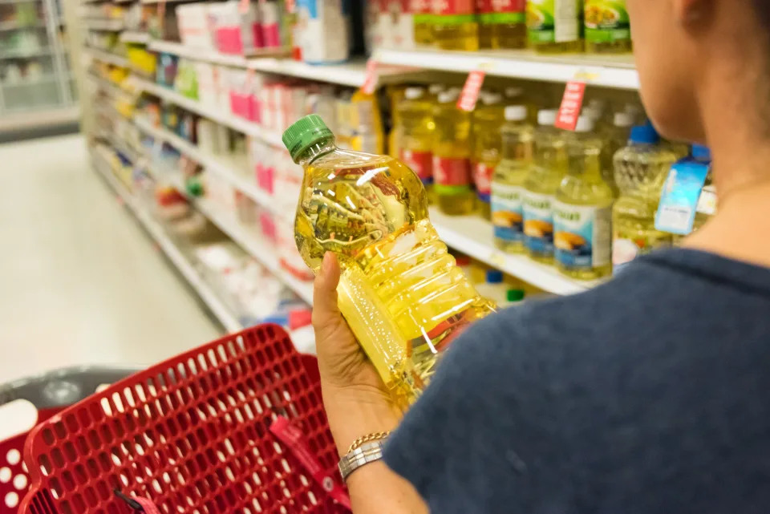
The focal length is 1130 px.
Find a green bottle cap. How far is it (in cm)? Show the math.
Pixel: (305, 135)
Endpoints: (286, 147), (324, 123)
Apparent size = √((324 - 286)² + (147 - 123)²) = 45 px
Physical size ≈ 3.7 cm
Distance = focal length × physical size / apparent size = 1130 × 3.7 / 45 = 92.9 cm
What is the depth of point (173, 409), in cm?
102.2
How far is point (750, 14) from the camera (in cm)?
59.0
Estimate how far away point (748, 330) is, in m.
0.572
